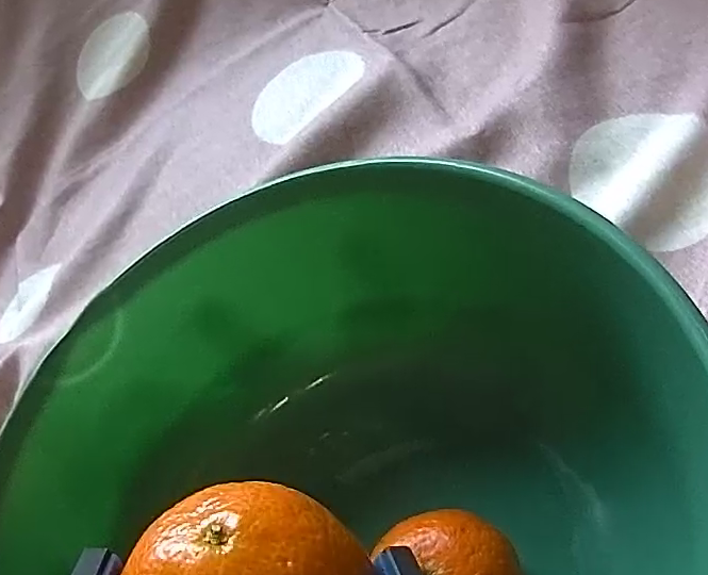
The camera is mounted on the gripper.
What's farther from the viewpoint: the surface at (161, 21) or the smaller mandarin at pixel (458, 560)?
The surface at (161, 21).
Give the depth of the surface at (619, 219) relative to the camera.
22.4 cm.
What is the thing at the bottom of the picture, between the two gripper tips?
It is an orange citrus fruit, such as a mandarin.
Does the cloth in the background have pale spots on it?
Yes, the cloth has pale spots on it.
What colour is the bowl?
The bowl is green.
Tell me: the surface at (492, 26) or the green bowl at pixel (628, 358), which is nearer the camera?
The green bowl at pixel (628, 358).
